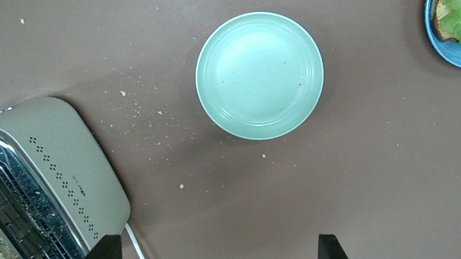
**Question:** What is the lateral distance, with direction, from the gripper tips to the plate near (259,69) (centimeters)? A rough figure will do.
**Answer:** Around 4 cm right.

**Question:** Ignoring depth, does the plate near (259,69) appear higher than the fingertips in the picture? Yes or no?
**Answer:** Yes.

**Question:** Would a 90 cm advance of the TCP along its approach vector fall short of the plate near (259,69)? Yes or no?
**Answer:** no

